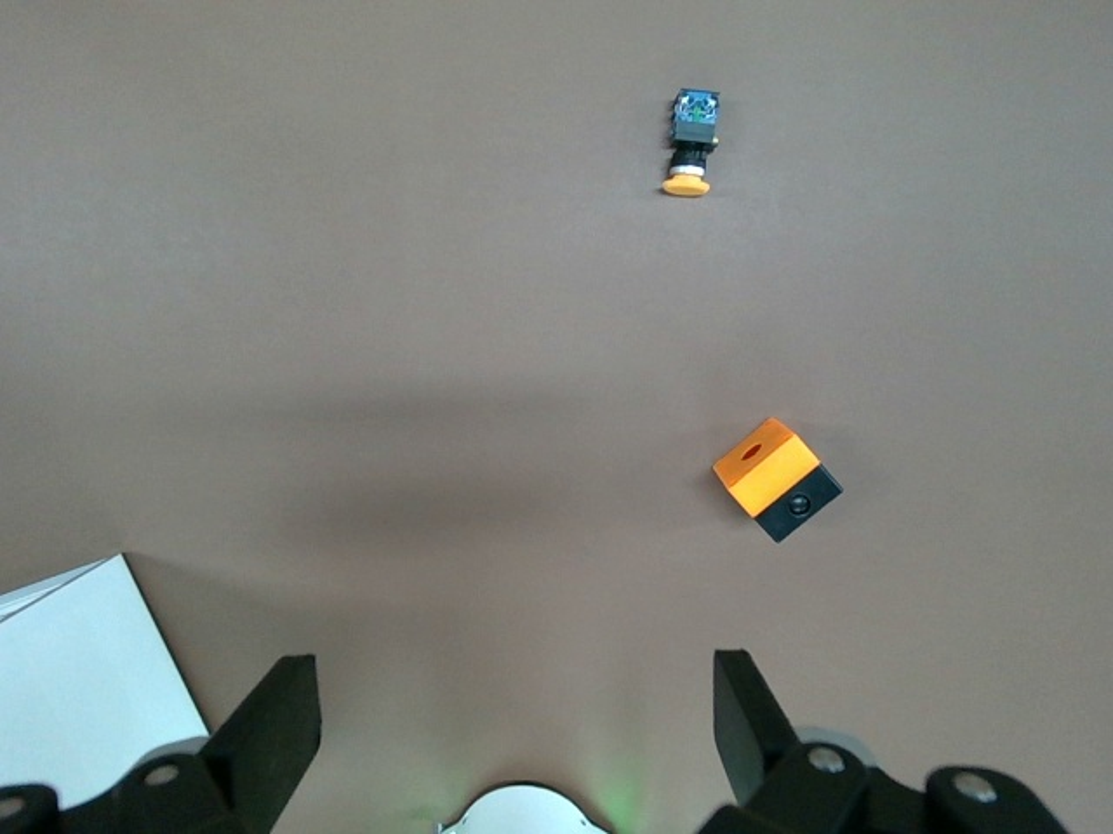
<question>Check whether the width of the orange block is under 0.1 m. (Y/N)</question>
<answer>Y</answer>
